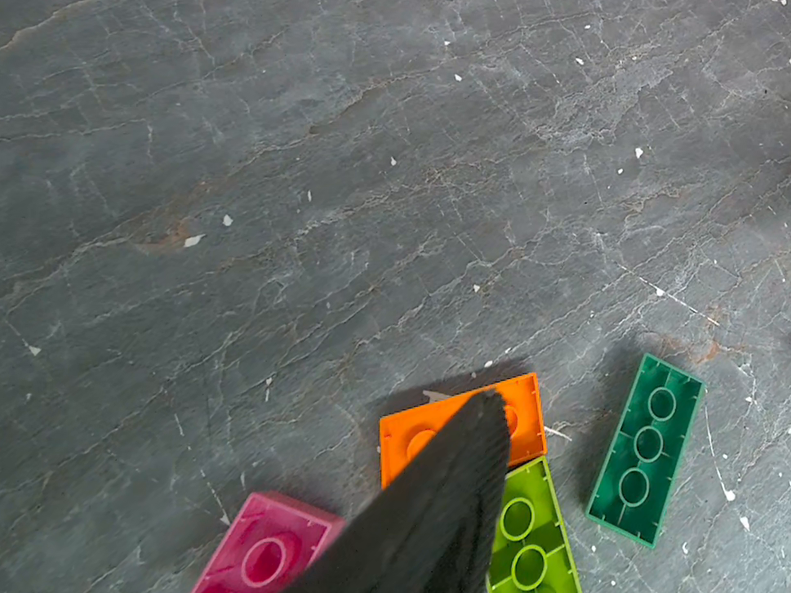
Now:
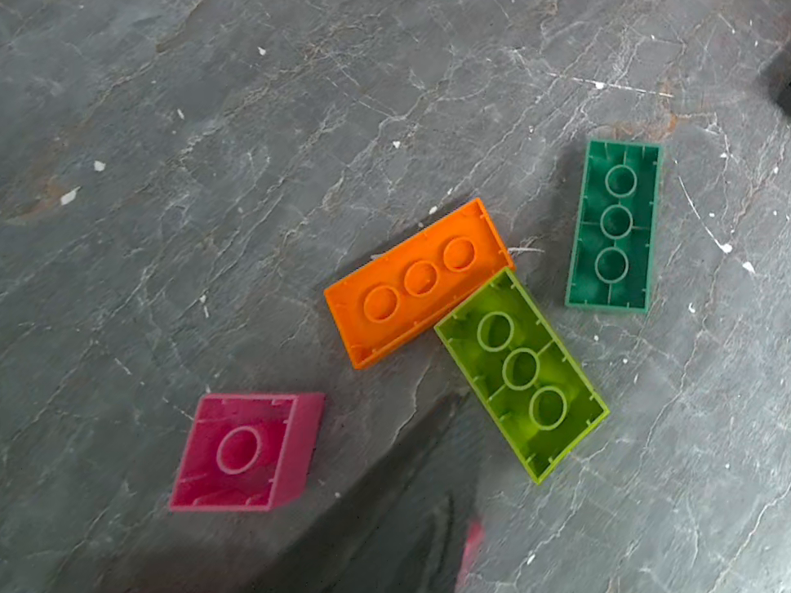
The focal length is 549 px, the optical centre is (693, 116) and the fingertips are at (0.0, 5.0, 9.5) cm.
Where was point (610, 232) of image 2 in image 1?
[640, 451]
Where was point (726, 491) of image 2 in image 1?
out of view
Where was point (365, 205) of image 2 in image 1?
[433, 338]
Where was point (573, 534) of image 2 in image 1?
out of view
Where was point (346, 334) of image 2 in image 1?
[385, 468]
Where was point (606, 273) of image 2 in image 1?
[627, 493]
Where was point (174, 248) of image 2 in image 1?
[261, 322]
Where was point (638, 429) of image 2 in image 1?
out of view
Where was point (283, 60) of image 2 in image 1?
[407, 176]
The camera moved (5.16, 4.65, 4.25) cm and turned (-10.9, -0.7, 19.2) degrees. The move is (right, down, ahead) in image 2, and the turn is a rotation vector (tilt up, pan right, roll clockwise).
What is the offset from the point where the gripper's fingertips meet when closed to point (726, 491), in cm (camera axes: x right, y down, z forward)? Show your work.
In image 1: out of view, so can't triangulate
Depth by eye ≈ 21.0 cm
Right of the camera ≈ 1.3 cm
Down from the camera ≈ 13.5 cm
Offset = (right, down, depth) - fingertips = (1.3, 13.5, 21.0) - (0.0, 5.0, 9.5) = (1.3, 8.5, 11.5) cm
Between the fingers? no
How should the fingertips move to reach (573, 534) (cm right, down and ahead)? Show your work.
In image 1: out of view, so can't triangulate
Depth by eye ≈ 20.1 cm
Right of the camera ≈ -4.4 cm
Down from the camera ≈ 14.4 cm
Offset = (right, down, depth) - fingertips = (-4.4, 14.4, 20.1) - (0.0, 5.0, 9.5) = (-4.4, 9.4, 10.6) cm
Between the fingers? no
